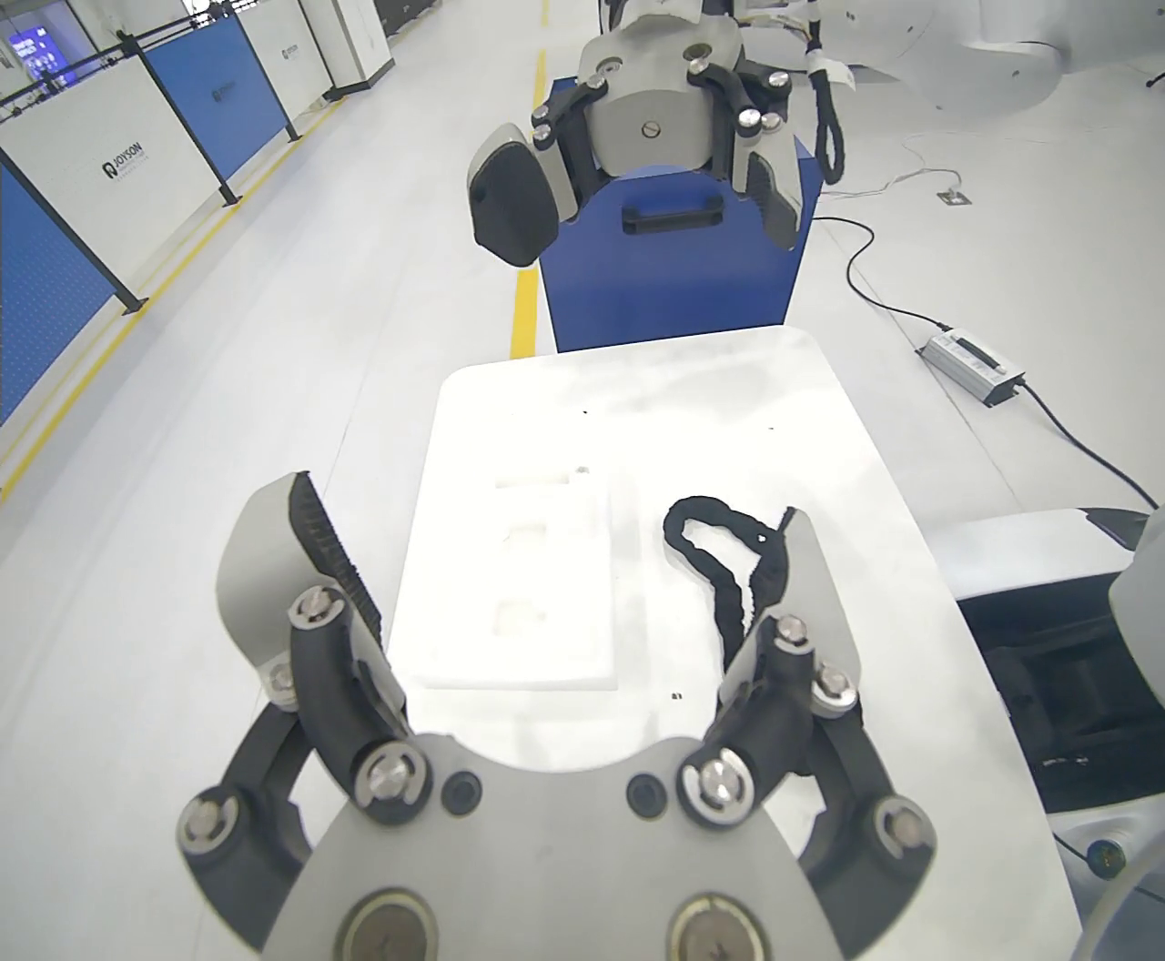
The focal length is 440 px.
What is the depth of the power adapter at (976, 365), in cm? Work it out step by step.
Real size ≈ 28.5 cm
Edge pixels: (936, 336), (1014, 394)
Size in pixels = √((1014 − 936)² + (394 − 336)²) = 97 px
Depth = focal length × real size ÷ size in pixels = 440 × 28.5 ÷ 97 = 129.3 cm
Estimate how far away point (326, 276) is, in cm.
232.7
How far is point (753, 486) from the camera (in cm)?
53.0
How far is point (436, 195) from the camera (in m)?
2.695
